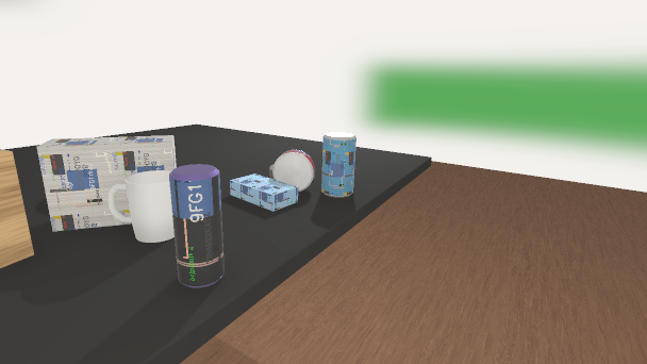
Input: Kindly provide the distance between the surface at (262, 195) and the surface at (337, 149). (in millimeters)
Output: 168 millimetres
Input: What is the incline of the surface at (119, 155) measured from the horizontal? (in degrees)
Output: 90°
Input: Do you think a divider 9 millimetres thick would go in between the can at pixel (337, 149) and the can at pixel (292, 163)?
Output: Yes
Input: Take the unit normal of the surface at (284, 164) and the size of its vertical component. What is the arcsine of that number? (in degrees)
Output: 1°
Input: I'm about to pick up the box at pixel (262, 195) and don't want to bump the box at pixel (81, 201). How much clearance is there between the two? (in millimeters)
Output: 103 millimetres
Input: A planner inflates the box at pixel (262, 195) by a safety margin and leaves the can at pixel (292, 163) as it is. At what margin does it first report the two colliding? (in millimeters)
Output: 10 millimetres
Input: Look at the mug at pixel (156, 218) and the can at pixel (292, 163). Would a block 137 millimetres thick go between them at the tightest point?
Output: Yes
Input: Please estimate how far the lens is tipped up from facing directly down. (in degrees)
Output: 72°
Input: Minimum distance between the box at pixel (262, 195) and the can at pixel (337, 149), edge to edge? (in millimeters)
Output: 66 millimetres
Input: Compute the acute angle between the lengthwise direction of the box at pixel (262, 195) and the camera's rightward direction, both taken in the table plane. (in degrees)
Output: 38°
